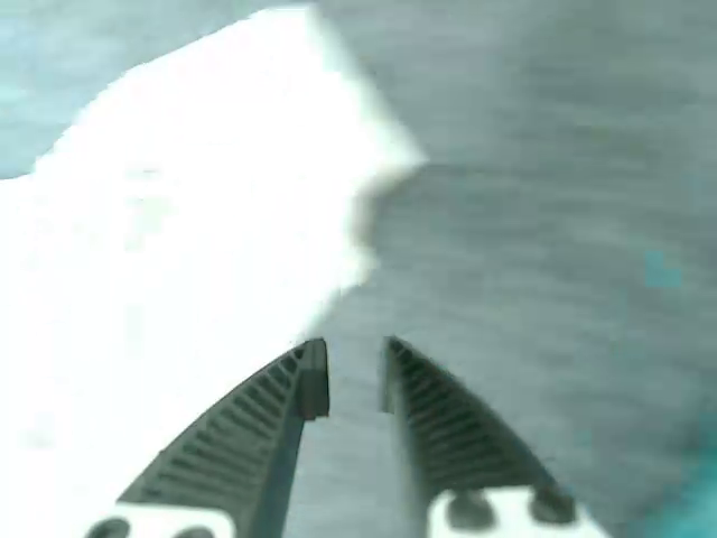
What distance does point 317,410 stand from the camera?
12.0cm

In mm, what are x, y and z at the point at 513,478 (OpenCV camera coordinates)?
(25, 33, 82)

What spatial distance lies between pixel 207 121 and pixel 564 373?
159 millimetres

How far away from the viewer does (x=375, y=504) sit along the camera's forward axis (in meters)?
0.210

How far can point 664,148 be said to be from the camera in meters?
0.175

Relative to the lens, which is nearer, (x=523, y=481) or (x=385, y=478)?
(x=523, y=481)

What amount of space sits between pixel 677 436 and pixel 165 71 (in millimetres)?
235

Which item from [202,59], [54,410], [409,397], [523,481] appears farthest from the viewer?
[54,410]

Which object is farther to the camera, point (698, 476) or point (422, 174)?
point (698, 476)

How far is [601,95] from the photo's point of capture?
17.1 cm

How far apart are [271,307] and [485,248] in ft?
0.262

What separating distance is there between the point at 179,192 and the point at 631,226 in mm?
159

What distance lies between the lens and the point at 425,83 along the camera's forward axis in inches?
6.65

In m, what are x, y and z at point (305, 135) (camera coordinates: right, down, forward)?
(-0.017, -0.044, 0.166)

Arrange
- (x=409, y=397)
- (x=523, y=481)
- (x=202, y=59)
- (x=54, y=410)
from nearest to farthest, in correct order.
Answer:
(x=523, y=481) → (x=409, y=397) → (x=202, y=59) → (x=54, y=410)

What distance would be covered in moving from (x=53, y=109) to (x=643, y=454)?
25.5 cm

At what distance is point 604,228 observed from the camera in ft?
0.597

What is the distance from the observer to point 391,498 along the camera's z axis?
0.686 feet

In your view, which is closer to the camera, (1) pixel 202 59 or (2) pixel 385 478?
(1) pixel 202 59

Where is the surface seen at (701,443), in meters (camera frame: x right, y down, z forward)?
(0.140, 0.070, 0.205)

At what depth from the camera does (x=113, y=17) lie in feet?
0.532

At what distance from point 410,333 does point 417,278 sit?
0.022 metres

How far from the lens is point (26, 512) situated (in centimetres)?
20.4
